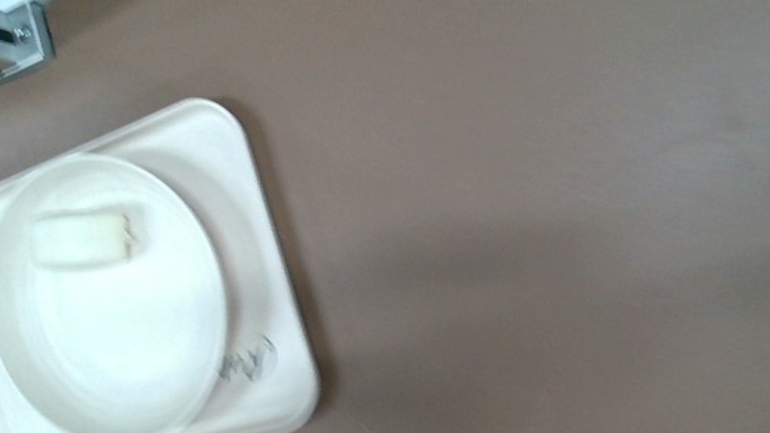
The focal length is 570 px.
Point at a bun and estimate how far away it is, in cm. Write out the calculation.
Position in the image: (79, 240)
Edge pixels: (79, 214), (83, 267)
Apparent size = sqrt((83 - 79)^2 + (267 - 214)^2) = 53 px
Physical size ≈ 3.6 cm
Distance from the camera = focal length * physical size / apparent size = 570 * 3.6 / 53 = 38.7 cm
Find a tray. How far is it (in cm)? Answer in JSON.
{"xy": [268, 225], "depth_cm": 36.7}
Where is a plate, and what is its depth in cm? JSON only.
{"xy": [107, 343], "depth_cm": 41.6}
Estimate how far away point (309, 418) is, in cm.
37.7
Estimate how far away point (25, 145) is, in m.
0.417
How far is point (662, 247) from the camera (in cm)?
30.7
